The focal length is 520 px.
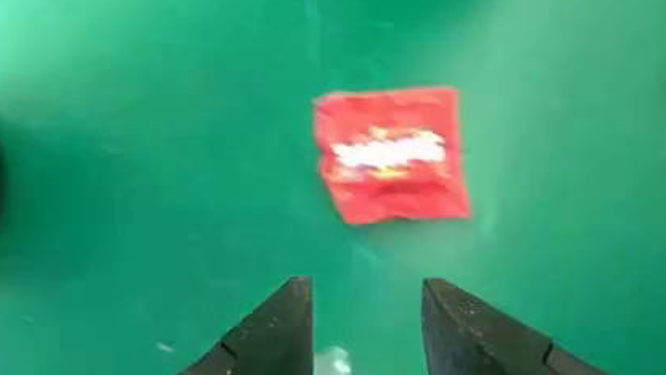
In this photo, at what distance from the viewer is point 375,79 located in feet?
0.993

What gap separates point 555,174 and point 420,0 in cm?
12.6

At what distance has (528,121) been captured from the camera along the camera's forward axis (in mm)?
298

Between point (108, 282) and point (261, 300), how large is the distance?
8.9 cm

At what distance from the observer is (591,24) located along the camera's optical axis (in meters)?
0.304

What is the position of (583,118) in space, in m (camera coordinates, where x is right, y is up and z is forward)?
(0.141, 0.039, 0.298)

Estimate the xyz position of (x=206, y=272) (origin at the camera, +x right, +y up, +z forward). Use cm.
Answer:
(-7.2, -4.8, 29.2)

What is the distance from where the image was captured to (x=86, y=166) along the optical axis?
0.985ft

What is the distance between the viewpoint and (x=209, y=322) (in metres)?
0.289

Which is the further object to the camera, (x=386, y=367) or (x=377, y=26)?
(x=377, y=26)

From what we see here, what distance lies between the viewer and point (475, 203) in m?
0.294

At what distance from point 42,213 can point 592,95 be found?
32.3 cm

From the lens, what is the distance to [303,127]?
0.986ft

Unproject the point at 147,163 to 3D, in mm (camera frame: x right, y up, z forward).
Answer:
(-108, 14, 300)

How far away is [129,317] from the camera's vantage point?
29.0 cm

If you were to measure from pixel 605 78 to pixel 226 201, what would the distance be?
22.7 centimetres

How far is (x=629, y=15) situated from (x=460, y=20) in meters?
0.096

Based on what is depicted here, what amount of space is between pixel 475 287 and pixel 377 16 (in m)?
0.164

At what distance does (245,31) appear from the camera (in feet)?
1.010
